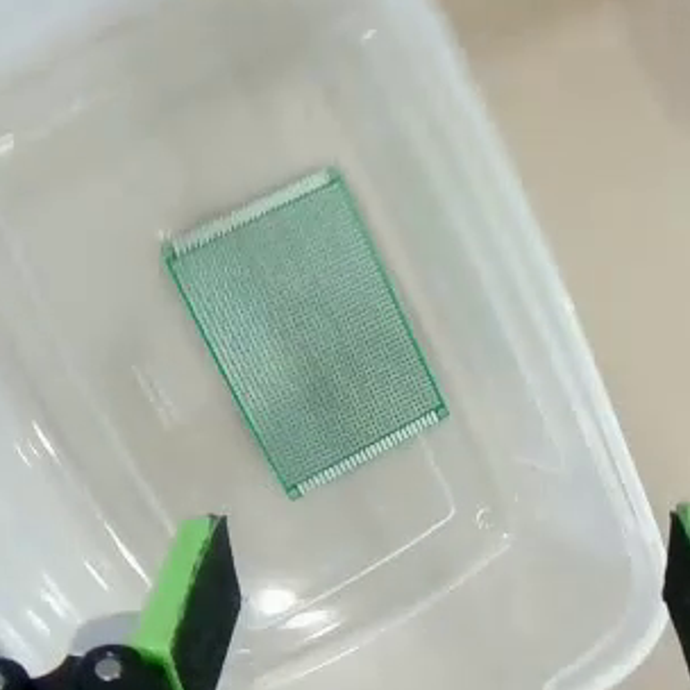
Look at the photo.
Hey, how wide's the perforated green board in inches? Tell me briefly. 3.1 inches wide.
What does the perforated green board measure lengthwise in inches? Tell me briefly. Somewhere around 4.7 inches.
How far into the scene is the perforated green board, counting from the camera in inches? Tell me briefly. About 13.0 inches from the camera.
